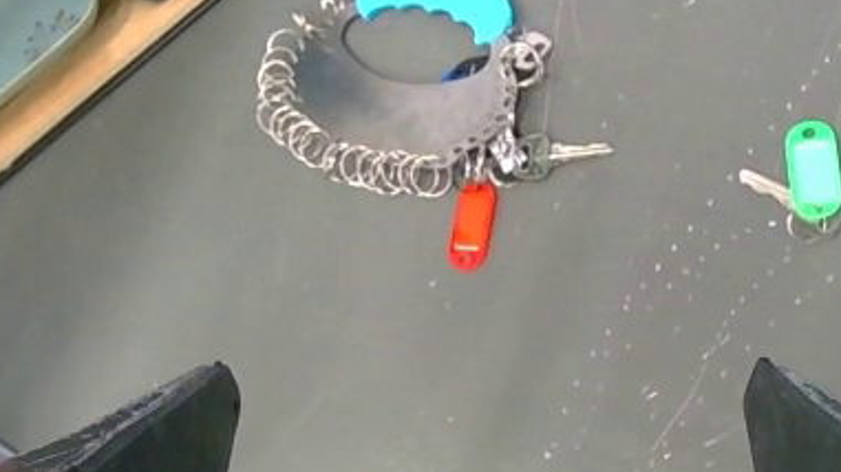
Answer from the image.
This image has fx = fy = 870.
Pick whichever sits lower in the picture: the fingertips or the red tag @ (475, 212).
The fingertips
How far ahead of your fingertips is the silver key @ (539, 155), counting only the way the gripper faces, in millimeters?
255
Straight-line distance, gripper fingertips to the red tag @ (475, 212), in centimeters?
31.3
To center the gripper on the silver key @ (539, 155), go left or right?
right
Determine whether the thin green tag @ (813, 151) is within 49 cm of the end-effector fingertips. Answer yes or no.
Yes
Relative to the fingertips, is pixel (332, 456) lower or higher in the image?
Lower
